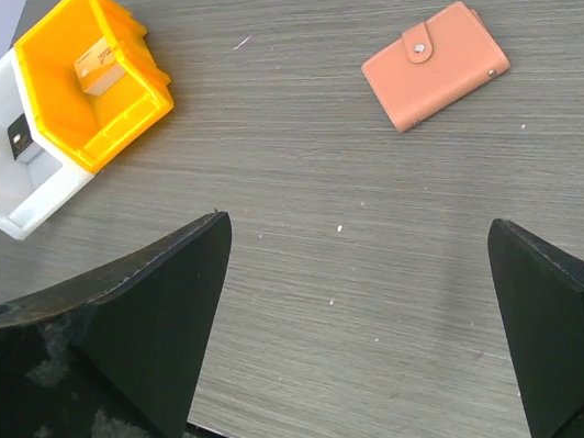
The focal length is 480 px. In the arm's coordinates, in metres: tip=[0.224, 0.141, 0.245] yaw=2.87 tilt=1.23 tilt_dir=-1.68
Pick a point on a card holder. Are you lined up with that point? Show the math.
Card holder: pixel (444, 58)
Where the gripper would land, going straight down: (484, 287)
Offset right in the image ≈ -0.016 m
Offset up in the image ≈ 0.184 m
Image right, in the arm's axes = (cos(yaw), sin(yaw)) = (cos(2.87), sin(2.87)) = (-0.963, 0.268)
Image up, in the arm's axes = (-sin(yaw), cos(yaw)) = (-0.268, -0.963)
Move = offset right × image right + offset up × image up = -0.016 × (-0.963, 0.268) + 0.184 × (-0.268, -0.963) = (-0.034, -0.181) m
New position = tip + move = (0.224, 0.141) + (-0.034, -0.181) = (0.190, -0.040) m
Distance to move = √((-0.034)² + (-0.181)²) = 0.184 m
Lined up (within 0.02 m)? 0.184 ≥ 0.02, so no
